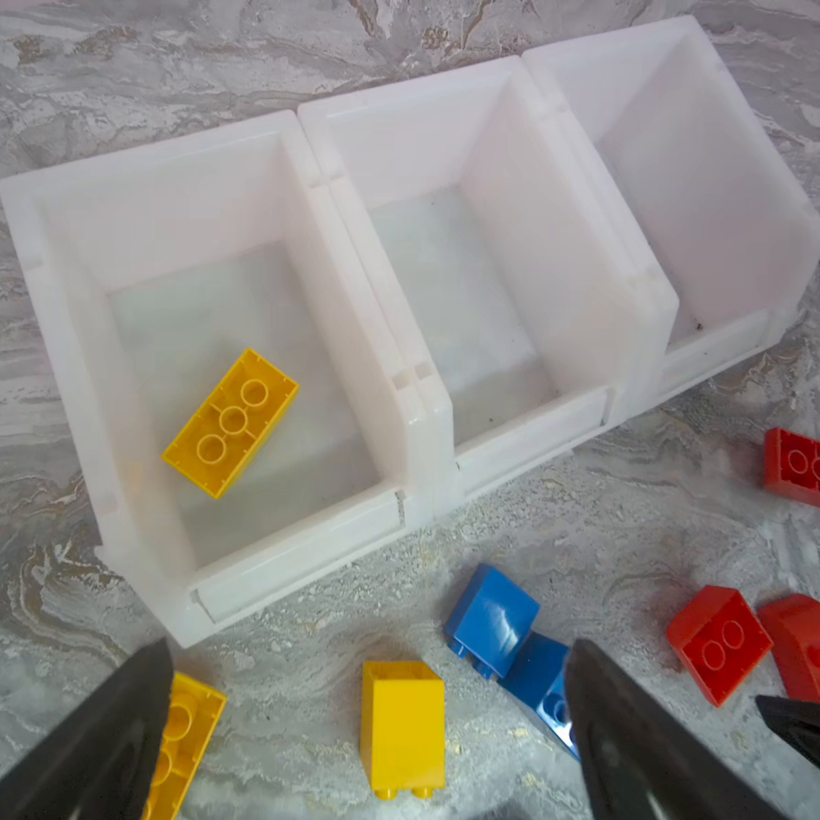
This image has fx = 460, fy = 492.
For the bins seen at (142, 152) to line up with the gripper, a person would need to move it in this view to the right.
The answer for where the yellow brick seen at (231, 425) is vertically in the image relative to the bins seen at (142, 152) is down.
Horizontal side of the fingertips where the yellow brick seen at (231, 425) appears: left
